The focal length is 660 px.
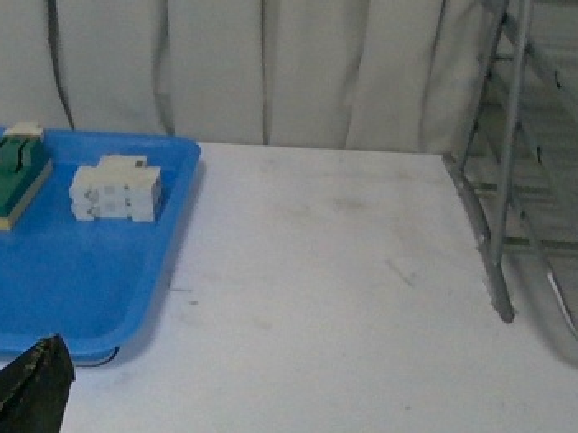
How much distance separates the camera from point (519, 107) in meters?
0.525

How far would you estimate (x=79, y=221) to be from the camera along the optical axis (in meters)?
0.616

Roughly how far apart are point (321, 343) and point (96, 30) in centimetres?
41.0

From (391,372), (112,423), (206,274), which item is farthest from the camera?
(206,274)

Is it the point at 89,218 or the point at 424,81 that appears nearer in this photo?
the point at 89,218

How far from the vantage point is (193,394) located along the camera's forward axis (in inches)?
17.41

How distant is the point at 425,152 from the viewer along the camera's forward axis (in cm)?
75.7

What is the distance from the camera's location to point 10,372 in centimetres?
8.6

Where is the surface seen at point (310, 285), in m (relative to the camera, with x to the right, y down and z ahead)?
(0.017, 0.057, 0.549)

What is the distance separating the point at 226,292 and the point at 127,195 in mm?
151

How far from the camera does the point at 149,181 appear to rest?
2.039 ft

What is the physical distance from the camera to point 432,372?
1.541 ft

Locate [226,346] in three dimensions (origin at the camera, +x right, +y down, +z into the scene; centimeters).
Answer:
(-4.6, 9.5, 48.3)

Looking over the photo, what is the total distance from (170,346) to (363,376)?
14.0cm

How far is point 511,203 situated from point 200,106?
13.58 inches

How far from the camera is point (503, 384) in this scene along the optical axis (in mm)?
459

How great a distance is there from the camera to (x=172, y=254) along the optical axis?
57.8cm

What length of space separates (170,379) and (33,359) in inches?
14.91

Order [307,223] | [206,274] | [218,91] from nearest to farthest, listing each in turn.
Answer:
[206,274] < [307,223] < [218,91]

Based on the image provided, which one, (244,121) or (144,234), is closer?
(144,234)

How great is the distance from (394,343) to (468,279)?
111 millimetres

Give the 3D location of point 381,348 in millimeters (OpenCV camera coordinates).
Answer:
(68, 97, 489)
